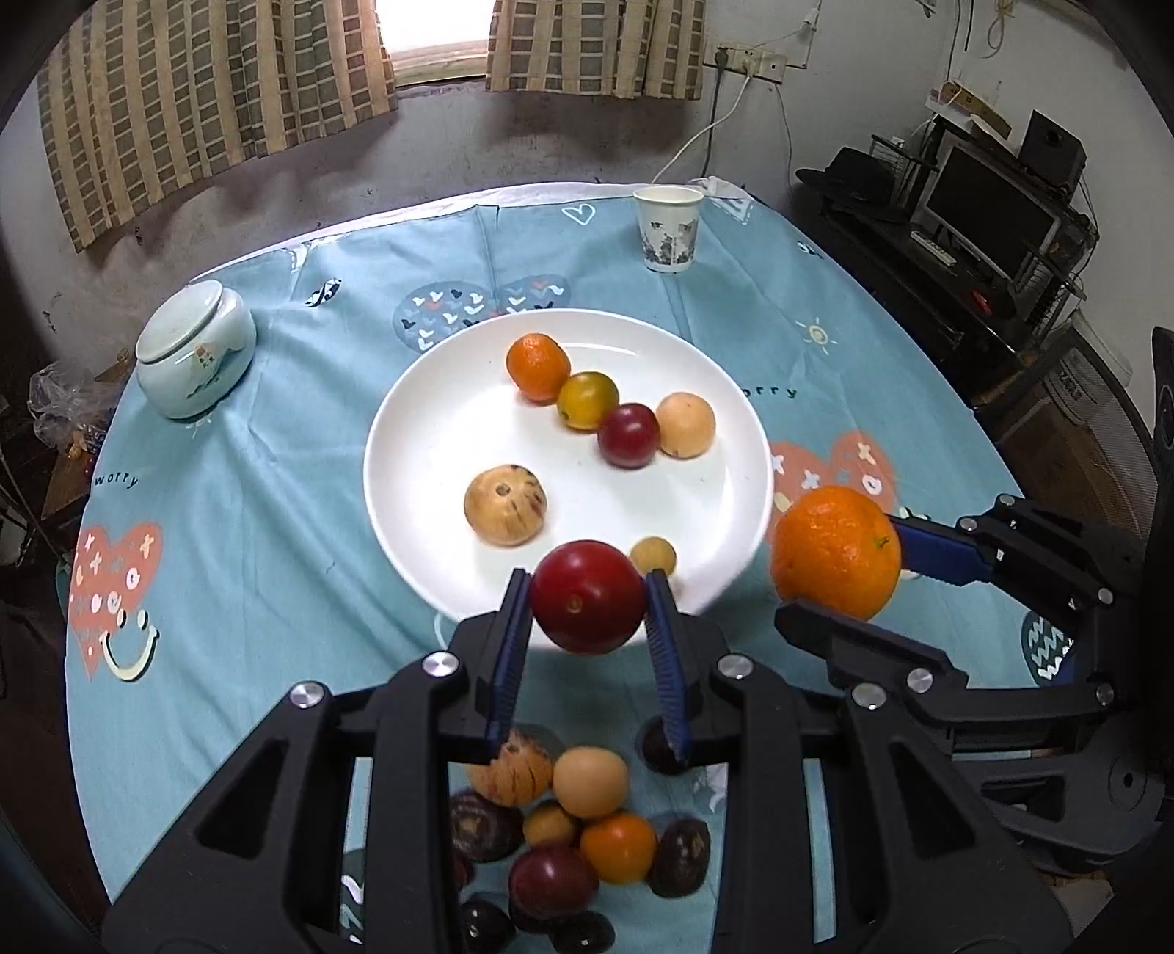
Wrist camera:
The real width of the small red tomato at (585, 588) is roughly 0.03 m.
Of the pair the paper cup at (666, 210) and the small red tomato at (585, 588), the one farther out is the paper cup.
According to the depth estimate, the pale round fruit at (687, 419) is 0.28 m from the camera.
